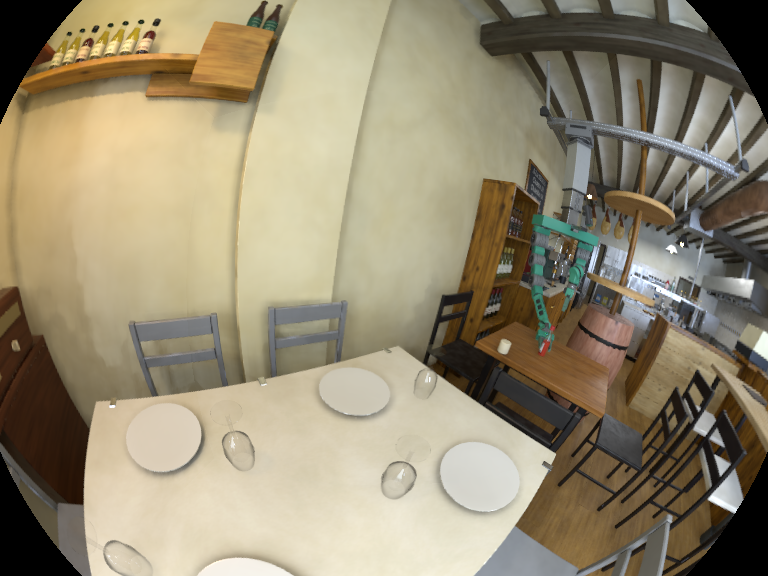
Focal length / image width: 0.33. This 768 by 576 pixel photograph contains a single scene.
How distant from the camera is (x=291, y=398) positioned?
0.68m

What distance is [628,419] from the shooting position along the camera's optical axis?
1506 mm

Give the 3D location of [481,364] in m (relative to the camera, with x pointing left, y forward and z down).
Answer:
(-0.680, 1.610, 0.533)

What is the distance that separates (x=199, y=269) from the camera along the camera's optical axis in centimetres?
84.3

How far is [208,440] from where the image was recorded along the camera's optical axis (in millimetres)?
439

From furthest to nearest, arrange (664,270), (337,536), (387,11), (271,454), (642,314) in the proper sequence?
(664,270)
(642,314)
(387,11)
(271,454)
(337,536)

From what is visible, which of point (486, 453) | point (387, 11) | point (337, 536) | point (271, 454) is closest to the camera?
point (337, 536)

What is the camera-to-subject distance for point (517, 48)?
112.1 centimetres

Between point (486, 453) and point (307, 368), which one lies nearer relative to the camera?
point (486, 453)

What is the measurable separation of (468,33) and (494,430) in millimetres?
2502

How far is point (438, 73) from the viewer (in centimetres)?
117.8

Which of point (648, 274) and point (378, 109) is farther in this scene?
point (648, 274)

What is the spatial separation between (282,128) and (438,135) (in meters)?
1.02

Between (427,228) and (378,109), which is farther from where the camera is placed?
(427,228)

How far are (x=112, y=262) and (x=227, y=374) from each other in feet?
2.57

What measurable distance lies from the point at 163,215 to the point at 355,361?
0.96 metres

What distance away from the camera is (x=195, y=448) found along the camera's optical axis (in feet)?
1.28

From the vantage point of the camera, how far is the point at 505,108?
1721 millimetres

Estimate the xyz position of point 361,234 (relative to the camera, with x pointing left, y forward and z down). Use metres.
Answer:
(0.119, 1.307, -0.283)

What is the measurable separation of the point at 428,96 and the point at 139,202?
1.59 meters

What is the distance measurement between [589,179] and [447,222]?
17.916 ft

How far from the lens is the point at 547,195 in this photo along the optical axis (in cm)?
300.8

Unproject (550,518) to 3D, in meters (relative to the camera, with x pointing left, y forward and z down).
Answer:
(-0.969, 0.780, 1.342)
